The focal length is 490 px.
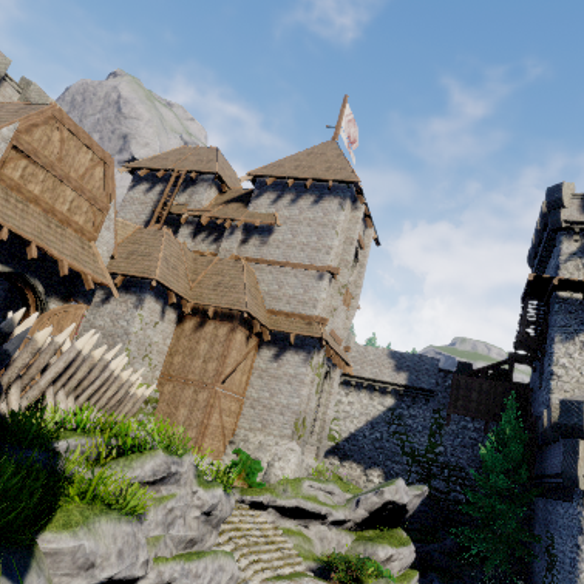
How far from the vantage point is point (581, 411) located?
22.4 m

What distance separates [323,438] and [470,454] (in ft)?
47.3

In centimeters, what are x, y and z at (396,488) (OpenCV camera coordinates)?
(557, 1025, 2602)

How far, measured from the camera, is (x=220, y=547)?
16359 mm

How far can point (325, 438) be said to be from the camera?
2820cm

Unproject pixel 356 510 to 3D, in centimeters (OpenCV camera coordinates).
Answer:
(331, 1084, 2501)

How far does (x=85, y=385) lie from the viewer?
12071 mm

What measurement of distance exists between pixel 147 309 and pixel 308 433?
9963 millimetres

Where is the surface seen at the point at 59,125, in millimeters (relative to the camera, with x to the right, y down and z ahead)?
(-7496, -5461, 16544)

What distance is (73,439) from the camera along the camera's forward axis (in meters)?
9.81

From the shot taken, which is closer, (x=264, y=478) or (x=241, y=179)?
(x=264, y=478)

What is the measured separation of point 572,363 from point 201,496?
25231 millimetres

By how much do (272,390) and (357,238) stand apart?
31.9 feet

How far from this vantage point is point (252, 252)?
92.3 feet

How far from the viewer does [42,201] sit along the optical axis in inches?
644

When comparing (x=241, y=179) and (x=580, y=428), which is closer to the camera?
(x=580, y=428)

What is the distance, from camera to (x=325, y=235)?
1066 inches

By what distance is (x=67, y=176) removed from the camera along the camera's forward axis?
17067 millimetres

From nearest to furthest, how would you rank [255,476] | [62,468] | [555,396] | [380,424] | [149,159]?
[62,468] → [255,476] → [555,396] → [149,159] → [380,424]

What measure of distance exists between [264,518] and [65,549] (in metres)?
14.7

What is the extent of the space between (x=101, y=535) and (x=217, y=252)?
21571 millimetres

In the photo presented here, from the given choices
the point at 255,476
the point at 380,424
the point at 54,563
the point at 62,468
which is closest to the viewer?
the point at 54,563

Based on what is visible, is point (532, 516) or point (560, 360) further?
point (532, 516)
